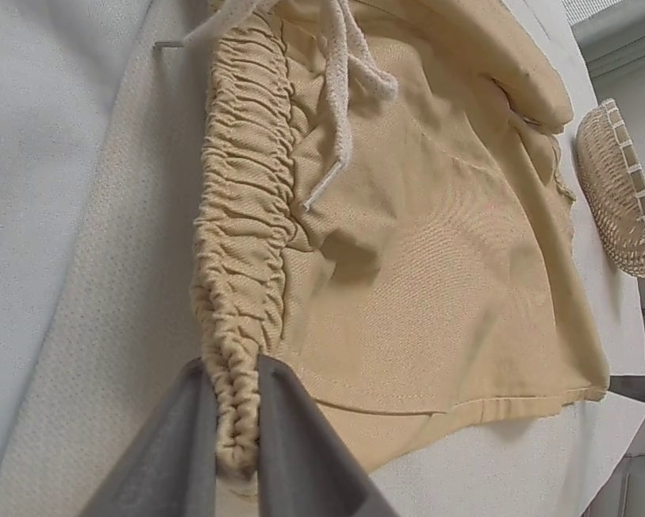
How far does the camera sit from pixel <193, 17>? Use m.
0.136 meters.
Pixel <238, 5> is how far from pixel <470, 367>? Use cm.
21.0 centimeters.
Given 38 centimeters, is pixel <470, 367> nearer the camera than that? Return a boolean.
True
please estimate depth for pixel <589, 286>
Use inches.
18.7 inches.
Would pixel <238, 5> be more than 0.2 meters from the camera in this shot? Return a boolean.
False
